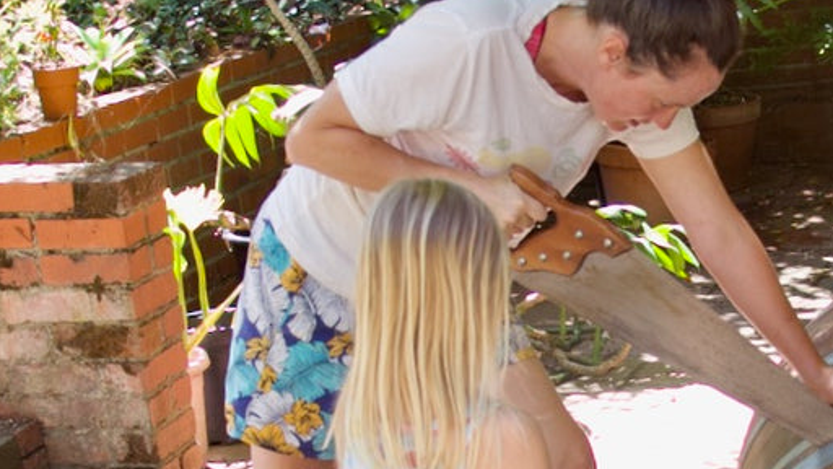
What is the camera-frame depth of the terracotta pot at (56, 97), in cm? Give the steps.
Opposite edges: (56, 67), (56, 121)
Actual size parallel to the image plane ≈ 19.8 cm
Size in pixels = 121 − 67 = 54 px
Focal length ≈ 1730 px
Distance = focal length × actual size ÷ size in pixels = 1730 × 19.8 ÷ 54 = 634.3 cm
